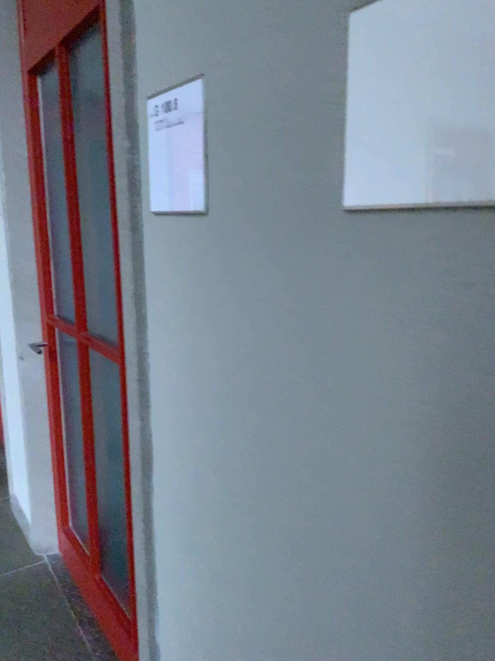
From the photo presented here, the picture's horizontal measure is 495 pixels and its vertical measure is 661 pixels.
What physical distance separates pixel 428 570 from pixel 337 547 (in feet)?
0.49

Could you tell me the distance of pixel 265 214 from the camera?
0.78 metres

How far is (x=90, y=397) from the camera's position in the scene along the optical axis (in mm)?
1939

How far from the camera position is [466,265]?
0.52m

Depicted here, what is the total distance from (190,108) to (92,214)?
150 centimetres

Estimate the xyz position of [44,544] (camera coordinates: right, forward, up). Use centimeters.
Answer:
(-94, 253, -102)

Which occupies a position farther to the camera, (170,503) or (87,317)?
(87,317)

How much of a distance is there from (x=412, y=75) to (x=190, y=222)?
50 centimetres

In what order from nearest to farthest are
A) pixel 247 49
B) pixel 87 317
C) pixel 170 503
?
1. pixel 247 49
2. pixel 170 503
3. pixel 87 317

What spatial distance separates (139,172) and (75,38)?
34.1 inches

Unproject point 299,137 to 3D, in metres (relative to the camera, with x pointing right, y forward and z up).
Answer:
(0.07, 0.70, 0.24)

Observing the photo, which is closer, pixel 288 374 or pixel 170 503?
pixel 288 374

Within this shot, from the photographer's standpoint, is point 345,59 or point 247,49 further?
point 247,49

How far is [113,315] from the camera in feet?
6.27

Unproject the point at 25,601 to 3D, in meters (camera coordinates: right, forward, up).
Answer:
(-0.86, 2.13, -1.08)

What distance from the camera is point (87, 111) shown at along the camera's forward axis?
7.93 ft

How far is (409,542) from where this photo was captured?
61 cm

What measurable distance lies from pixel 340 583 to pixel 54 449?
182cm

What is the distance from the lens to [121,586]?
1.68 metres

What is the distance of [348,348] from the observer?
663 mm

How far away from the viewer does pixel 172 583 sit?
3.90 feet

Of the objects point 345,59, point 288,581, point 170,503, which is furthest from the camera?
point 170,503

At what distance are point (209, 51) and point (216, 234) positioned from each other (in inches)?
11.1
